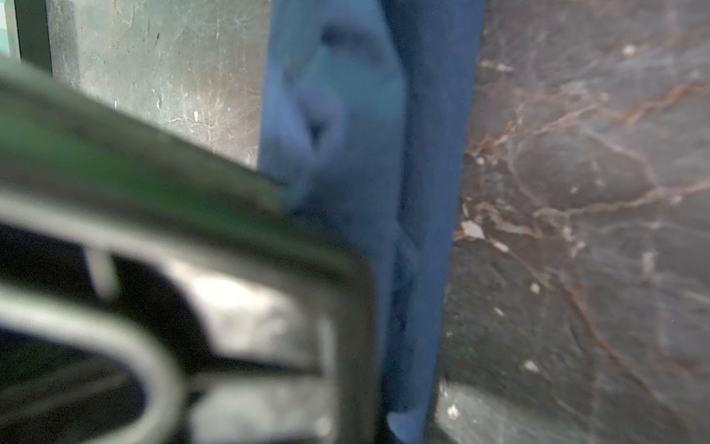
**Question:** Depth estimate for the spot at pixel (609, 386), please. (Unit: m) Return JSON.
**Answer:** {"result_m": 0.064}

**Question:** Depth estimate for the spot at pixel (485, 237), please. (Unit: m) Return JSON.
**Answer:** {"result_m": 0.075}

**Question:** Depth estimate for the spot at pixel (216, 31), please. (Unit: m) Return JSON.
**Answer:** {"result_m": 0.132}

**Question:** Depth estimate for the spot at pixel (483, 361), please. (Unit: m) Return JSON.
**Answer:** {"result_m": 0.078}

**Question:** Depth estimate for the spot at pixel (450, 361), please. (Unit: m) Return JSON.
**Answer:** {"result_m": 0.083}

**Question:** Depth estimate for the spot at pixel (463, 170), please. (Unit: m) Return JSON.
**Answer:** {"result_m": 0.076}

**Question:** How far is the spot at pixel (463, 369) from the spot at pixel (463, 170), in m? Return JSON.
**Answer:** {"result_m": 0.048}

